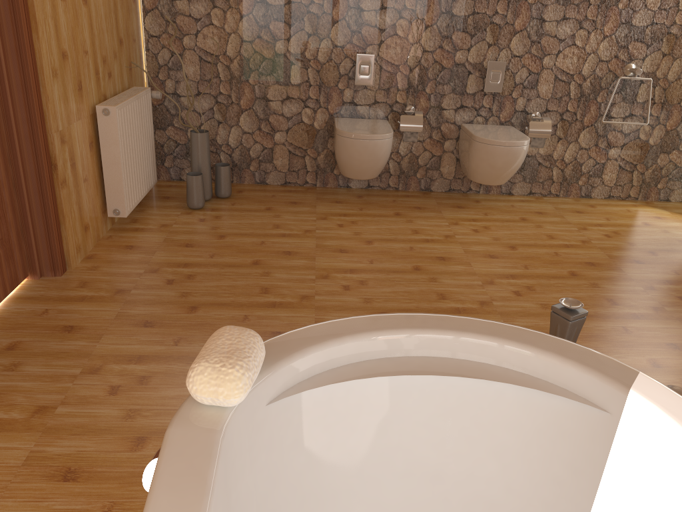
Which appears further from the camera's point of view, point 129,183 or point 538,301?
point 129,183

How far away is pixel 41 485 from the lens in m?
1.63

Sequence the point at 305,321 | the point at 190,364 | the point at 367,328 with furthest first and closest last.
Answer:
the point at 305,321
the point at 190,364
the point at 367,328

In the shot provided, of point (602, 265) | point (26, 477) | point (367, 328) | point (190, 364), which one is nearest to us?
point (367, 328)

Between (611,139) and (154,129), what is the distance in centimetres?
320

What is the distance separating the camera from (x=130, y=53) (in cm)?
360

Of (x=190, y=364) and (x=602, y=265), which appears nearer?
(x=190, y=364)

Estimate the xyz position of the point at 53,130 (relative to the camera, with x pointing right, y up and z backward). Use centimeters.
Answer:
(-125, 55, -258)

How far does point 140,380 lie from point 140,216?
169 centimetres

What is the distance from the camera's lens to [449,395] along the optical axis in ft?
3.87

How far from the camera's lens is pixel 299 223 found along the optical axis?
3.59 meters

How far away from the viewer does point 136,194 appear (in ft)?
11.1

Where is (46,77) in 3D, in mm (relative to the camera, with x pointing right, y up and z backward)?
(-1242, 754, -2490)

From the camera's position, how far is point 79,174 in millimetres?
2883

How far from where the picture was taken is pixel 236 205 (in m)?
3.82

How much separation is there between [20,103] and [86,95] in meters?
0.52

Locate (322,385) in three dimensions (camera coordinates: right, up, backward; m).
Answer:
(-0.03, -0.23, -1.06)

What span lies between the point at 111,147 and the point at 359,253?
1416mm

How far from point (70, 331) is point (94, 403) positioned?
1.65 feet

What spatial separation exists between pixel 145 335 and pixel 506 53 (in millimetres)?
2962

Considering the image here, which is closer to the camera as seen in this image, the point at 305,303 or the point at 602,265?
the point at 305,303

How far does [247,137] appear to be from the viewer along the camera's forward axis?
13.4 ft

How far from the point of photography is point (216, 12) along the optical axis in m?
3.76
